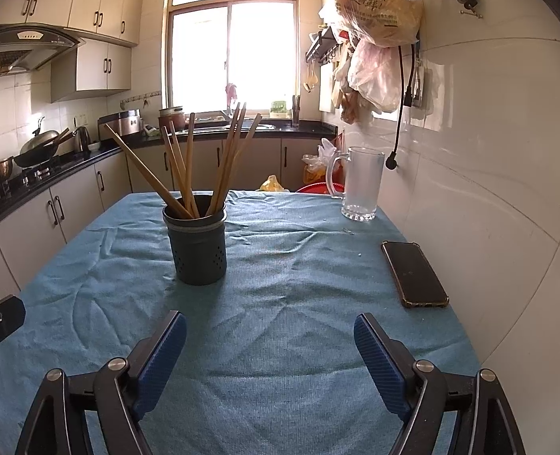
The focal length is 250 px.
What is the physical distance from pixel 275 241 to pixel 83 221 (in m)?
1.243

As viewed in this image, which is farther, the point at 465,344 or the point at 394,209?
the point at 394,209

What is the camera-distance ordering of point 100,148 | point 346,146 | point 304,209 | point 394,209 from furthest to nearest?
point 100,148
point 346,146
point 394,209
point 304,209

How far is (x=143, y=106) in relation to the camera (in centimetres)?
175.2

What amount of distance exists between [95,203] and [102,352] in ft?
4.381

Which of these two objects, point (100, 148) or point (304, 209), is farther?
point (100, 148)

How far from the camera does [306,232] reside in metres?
0.455

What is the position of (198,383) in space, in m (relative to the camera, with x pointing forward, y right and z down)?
(0.187, -0.076, 0.145)

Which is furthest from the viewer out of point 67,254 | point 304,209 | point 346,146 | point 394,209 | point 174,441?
point 346,146

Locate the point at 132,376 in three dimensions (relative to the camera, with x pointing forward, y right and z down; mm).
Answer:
(59, -48, 48)

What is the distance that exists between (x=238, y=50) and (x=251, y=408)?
228.0cm

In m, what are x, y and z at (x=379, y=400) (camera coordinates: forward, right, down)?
(0.172, 0.095, 0.158)

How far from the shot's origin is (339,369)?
209 millimetres

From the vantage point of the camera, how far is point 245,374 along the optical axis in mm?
201

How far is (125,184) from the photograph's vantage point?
1.465m

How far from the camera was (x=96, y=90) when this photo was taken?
125.2 centimetres

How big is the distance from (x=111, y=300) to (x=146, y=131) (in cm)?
194.6

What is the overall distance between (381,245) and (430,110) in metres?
0.390

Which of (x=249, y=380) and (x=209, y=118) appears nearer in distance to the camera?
(x=249, y=380)

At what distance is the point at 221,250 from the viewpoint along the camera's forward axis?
1.027 feet

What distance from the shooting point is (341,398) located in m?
0.179

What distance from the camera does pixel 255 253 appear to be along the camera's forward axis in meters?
0.386

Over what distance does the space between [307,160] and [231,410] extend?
1297 mm
